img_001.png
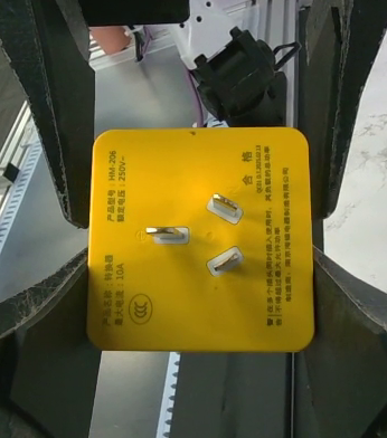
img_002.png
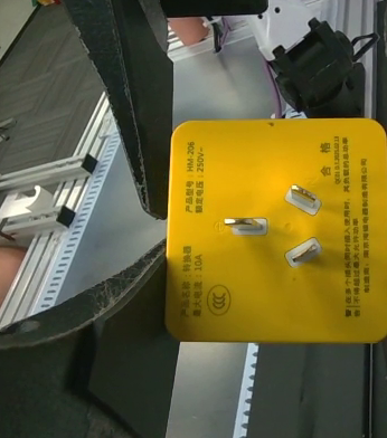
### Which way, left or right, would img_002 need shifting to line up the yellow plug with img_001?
left

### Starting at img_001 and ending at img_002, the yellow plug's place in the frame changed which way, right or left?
right

